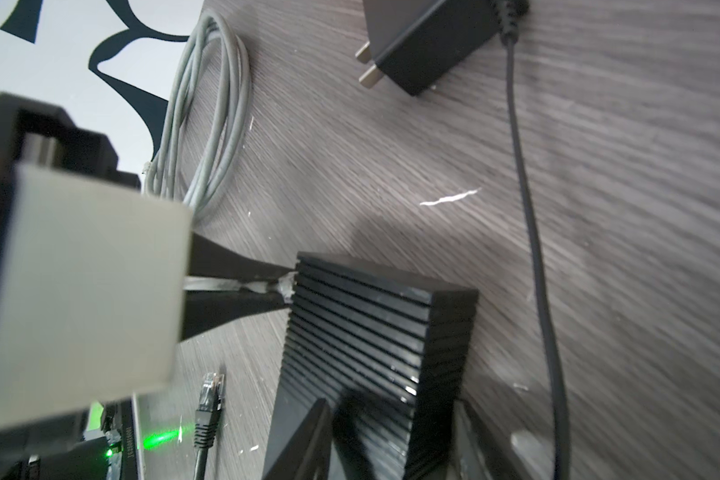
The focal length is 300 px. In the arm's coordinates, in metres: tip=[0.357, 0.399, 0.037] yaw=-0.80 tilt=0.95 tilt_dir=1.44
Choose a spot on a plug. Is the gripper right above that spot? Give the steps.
Plug: at (430, 14)
Going straight down, the gripper lands at: (389, 413)
Gap right in the image ~ 0.028 m
Gap up in the image ~ 0.115 m
Image right, in the arm's axes = (cos(yaw), sin(yaw)) = (cos(-0.80), sin(-0.80)) = (0.697, -0.717)
Image up, in the arm's axes = (-sin(yaw), cos(yaw)) = (0.717, 0.697)
Move = gap right * image right + gap up * image up = 0.028 * (0.697, -0.717) + 0.115 * (0.717, 0.697) = (0.102, 0.060) m
Target = tip + move = (0.357, 0.399) + (0.102, 0.060) = (0.459, 0.459) m
Distance to move = sqrt(0.102**2 + 0.060**2) = 0.118 m
Lined up (within 0.02 m)? 0.118 >= 0.02, so no
